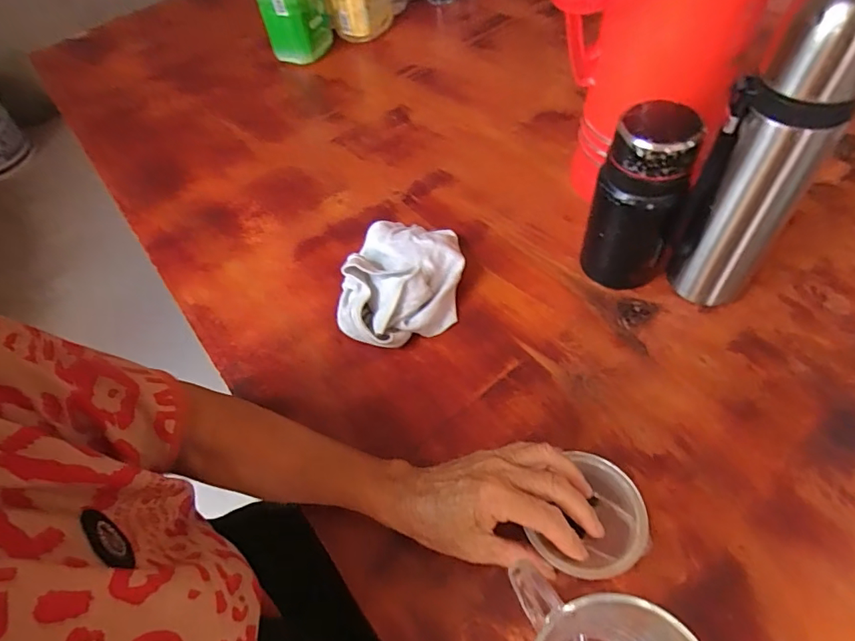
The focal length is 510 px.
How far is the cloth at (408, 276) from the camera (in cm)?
49.0
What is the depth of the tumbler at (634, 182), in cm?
44.2
